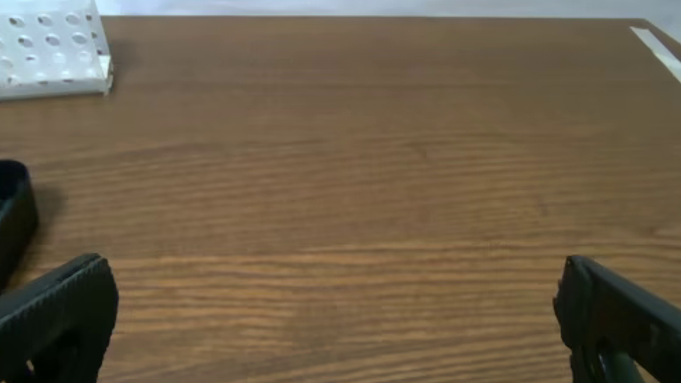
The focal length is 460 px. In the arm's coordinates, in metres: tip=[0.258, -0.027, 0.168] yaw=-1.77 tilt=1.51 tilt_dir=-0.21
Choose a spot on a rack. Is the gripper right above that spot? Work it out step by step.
Rack: pixel (0, 59)
Where the gripper would land: below the picture
Gap right in the picture ≈ -0.308 m
Gap up in the picture ≈ 0.282 m
Picture right, in the arm's axes = (cos(yaw), sin(yaw)) = (cos(-1.77), sin(-1.77)) = (-0.198, -0.980)
Picture up, in the arm's axes = (-sin(yaw), cos(yaw)) = (0.980, -0.198)
Move = gap right × picture right + gap up × picture up = -0.308 × (-0.198, -0.980) + 0.282 × (0.980, -0.198) = (0.337, 0.246) m
New position = tip + move = (0.258, -0.027) + (0.337, 0.246) = (0.595, 0.219) m
Distance to move = √(0.337² + 0.246²) = 0.417 m
Lined up (within 0.02 m)? 0.417 ≥ 0.02, so no
